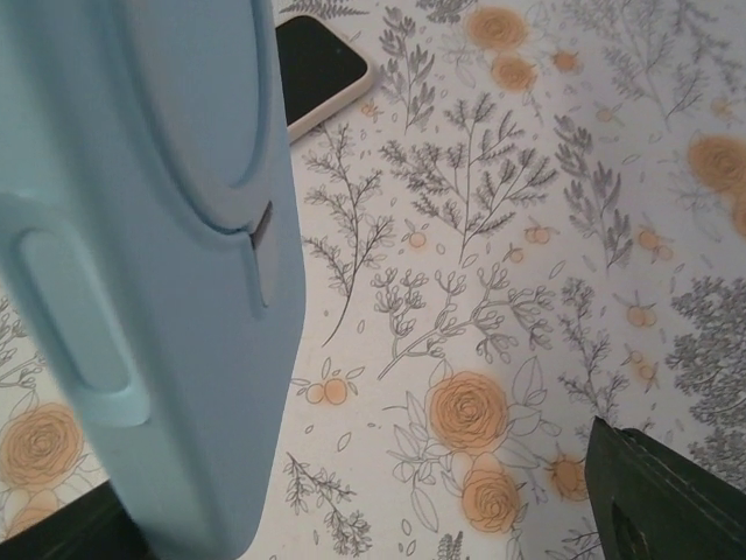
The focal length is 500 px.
- How far forward of the tool tip is the cream phone case located at (353, 92), along the tool axis in centimeters?
- Approximately 25.8cm.
- How far forward of the tool tip is the dark phone, along the tool axis in centimeters?
- Approximately 26.5cm.
- What's the straight-line gap from fingertip to the light-blue case located at (96, 105) in centimeters?
- Approximately 7.8cm.
- Need to align with the cream phone case located at (353, 92): what's my horizontal and vertical correction in centimeters?
- 3.9cm left, then 4.6cm up.
- For the dark phone, what's the left/right correction for the gripper in centimeters?
- 5.9cm left.
- Tell me the up/down offset of the dark phone relative to the end effector's line of sight in the wrist image. (in centimeters)
- 6.1cm up.
